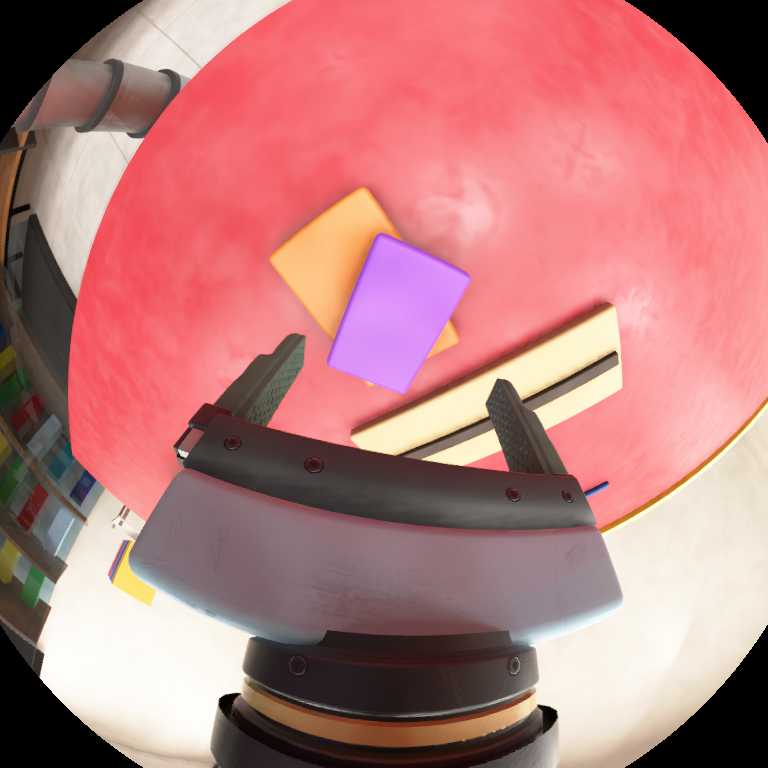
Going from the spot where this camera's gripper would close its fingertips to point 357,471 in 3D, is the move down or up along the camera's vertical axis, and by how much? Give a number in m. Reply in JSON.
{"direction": "down", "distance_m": 0.027}

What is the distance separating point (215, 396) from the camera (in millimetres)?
283

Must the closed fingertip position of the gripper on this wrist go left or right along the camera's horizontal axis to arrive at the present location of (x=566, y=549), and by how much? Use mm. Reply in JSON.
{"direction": "right", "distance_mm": 34}

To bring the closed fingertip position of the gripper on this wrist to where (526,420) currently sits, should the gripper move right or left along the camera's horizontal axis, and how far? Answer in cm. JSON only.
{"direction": "right", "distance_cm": 5.7}

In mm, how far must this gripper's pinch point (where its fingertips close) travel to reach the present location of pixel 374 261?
74

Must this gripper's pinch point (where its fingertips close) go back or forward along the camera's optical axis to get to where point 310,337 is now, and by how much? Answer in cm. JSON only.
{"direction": "forward", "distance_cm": 8.2}

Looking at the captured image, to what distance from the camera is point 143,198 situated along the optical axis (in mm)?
148

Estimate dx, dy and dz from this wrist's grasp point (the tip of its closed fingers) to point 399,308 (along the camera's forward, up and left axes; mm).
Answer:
(30, 44, -1)

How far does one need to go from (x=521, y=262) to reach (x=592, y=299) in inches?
3.34

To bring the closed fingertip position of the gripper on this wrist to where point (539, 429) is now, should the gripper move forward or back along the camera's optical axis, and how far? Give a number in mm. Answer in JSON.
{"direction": "back", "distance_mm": 40}

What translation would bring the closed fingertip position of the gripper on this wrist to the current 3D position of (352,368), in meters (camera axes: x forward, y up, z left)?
(0.059, 0.005, 0.034)

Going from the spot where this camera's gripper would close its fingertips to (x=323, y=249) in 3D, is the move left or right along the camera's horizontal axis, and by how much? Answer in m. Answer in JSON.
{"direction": "left", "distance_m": 0.052}

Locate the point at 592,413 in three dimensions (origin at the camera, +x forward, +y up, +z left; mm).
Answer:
(267, -36, -257)

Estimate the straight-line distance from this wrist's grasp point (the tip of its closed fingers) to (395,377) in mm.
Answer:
62

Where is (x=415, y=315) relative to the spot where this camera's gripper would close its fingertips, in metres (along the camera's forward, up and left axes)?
(0.032, 0.040, -0.012)

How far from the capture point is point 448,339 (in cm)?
20.9

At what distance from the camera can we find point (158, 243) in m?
0.178

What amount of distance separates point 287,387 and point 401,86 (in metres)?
0.222

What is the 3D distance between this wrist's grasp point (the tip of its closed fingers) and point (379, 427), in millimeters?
130

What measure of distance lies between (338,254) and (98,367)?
453mm
